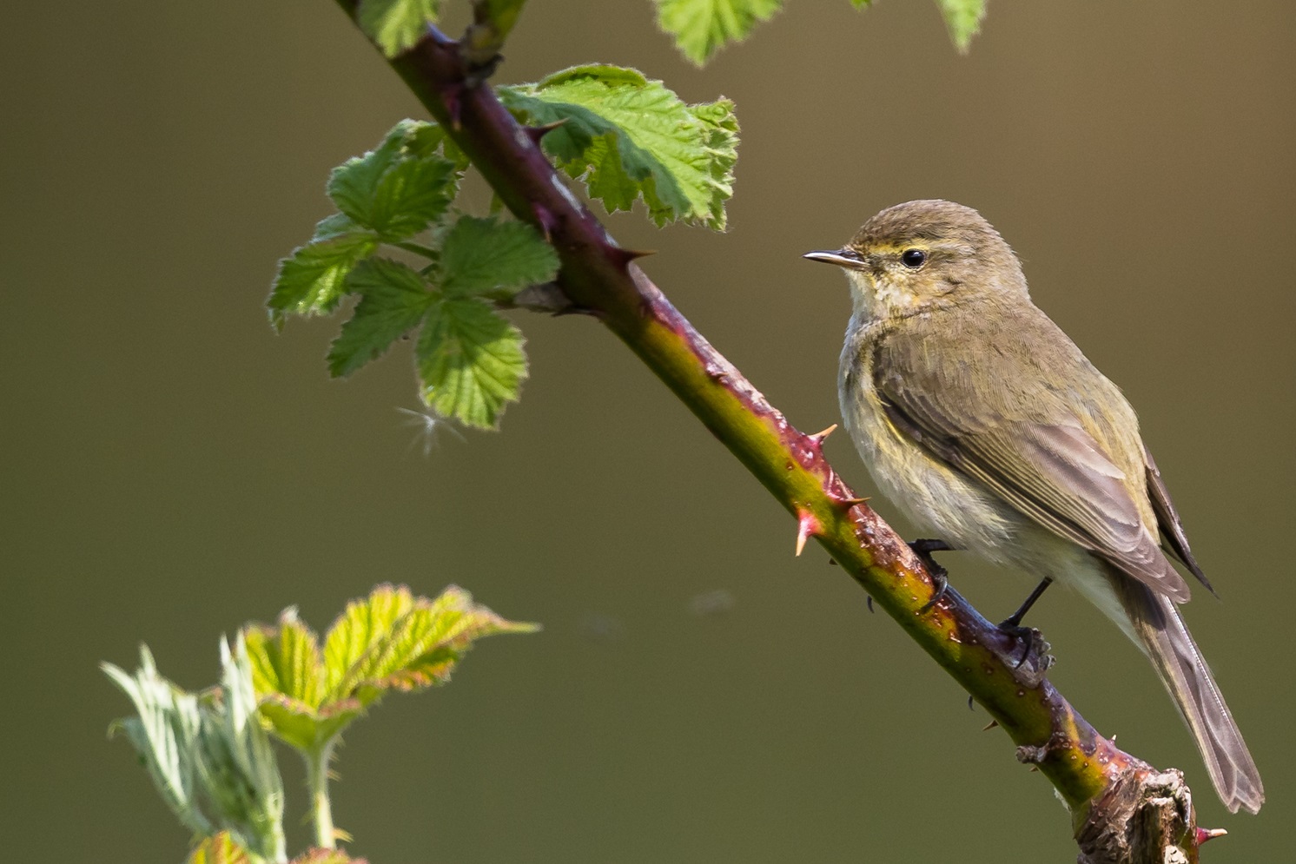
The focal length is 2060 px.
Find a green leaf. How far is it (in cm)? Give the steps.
Pixel: (359, 659)
Opposite edges: (259, 695), (535, 626)
Size in pixels = sqrt((535 - 259)^2 + (695 - 626)^2) = 284 px
Actual size ≈ 4.5 cm
Depth = focal length * actual size / size in pixels = 2060 * 4.5 / 284 = 32.6 cm
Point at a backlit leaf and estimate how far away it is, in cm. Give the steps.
Pixel: (636, 141)
Opposite edges: (505, 87), (730, 186)
Size in pixels = sqrt((730 - 505)^2 + (186 - 87)^2) = 246 px
Actual size ≈ 3.7 cm
Depth = focal length * actual size / size in pixels = 2060 * 3.7 / 246 = 31.0 cm
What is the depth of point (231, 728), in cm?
30.9
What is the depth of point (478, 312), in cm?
29.6
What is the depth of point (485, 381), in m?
0.298
